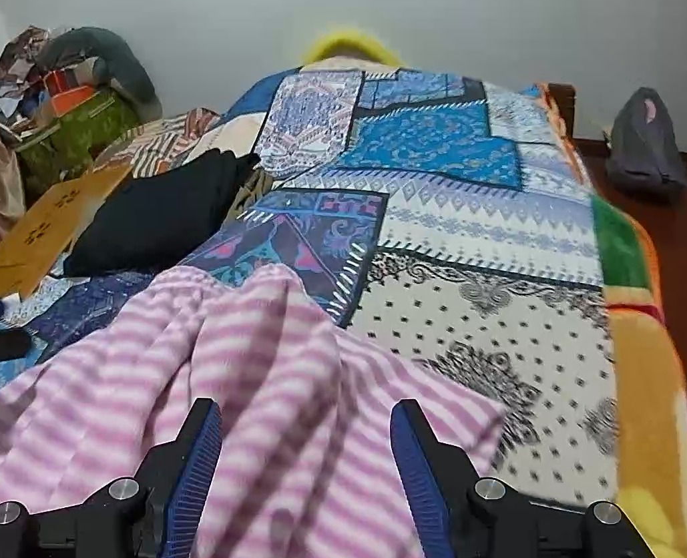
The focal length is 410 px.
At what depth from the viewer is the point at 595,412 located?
25.5cm

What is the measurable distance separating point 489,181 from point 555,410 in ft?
0.859

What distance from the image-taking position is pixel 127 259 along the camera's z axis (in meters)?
0.469

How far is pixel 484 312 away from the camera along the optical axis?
337mm

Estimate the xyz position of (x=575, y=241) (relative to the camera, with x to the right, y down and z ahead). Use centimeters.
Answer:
(23.8, -4.2, 37.3)

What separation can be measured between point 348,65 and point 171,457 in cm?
88.5

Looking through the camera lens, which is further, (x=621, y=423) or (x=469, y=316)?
(x=469, y=316)

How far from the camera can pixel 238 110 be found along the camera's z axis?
0.785 m

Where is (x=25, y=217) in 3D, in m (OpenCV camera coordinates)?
(-0.830, -0.183, 0.843)

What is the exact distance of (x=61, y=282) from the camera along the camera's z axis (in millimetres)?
514

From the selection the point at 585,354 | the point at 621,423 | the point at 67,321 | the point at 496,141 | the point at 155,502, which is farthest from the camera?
the point at 496,141

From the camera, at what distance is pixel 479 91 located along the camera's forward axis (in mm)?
626

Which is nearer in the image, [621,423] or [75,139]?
[621,423]

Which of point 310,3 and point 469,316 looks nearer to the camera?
point 469,316

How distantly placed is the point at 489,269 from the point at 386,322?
11.6 cm

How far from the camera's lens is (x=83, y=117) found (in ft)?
4.459

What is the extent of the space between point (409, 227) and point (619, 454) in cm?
27.7

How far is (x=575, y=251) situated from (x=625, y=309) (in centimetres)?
7.8

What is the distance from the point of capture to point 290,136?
0.675 meters

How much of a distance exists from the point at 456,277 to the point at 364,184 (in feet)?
0.477

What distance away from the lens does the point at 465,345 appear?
0.310 metres

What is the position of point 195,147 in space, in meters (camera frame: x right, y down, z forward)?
(-0.296, -0.275, 0.774)

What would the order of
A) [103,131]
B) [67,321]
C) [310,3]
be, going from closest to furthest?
[67,321]
[310,3]
[103,131]
